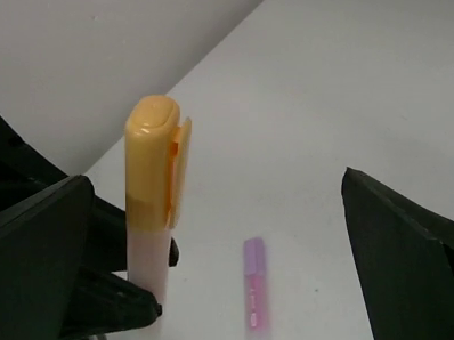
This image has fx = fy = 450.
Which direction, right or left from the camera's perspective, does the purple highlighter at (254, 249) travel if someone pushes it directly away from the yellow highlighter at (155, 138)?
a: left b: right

b

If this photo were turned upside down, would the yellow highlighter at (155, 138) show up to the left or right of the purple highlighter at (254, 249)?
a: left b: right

b

